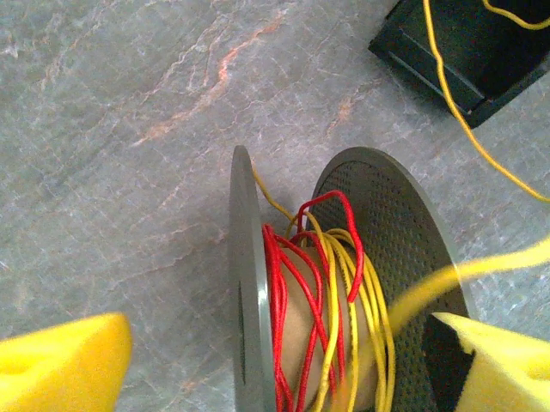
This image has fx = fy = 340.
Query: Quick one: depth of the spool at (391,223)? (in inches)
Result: 5.8 inches
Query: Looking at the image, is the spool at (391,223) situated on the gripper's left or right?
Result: right
